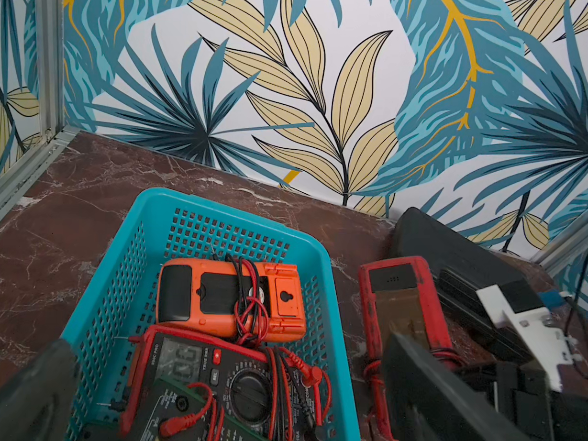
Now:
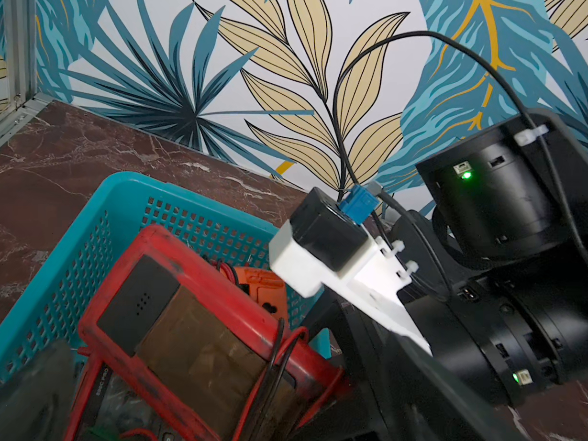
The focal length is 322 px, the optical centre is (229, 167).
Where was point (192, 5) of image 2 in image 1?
[200, 39]
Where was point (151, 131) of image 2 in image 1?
[168, 152]
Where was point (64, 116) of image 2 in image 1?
[91, 145]
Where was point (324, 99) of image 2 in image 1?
[322, 112]
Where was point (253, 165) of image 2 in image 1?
[262, 176]
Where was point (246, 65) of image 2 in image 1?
[250, 87]
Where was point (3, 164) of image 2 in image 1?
[45, 190]
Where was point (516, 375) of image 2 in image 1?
moved
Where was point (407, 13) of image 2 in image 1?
[390, 31]
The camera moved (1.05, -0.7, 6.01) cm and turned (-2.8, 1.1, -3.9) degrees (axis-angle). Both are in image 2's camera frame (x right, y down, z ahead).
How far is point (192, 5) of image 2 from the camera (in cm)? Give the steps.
In image 1: (200, 39)
Lens distortion: small, but non-square pixels can throw off triangulation
Depth by eye ≈ 51.4 cm
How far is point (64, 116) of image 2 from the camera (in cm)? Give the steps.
In image 1: (91, 145)
Lens distortion: small
With the camera's turn undone = (91, 145) rotated by (2.8, -1.1, 3.9) degrees = (85, 119)
Parallax in x = 85 - 64 = 21 px
Pixels from centre = 85 - 229 = -144 px
Depth = (focal length × move right - pixels from centre × move ahead) / parallax = (322 × 1.05 - (-144) × 6.01) / 21 = (338.1 - (-865.44)) / 21 = 1203.54 / 21 = 57.3 cm
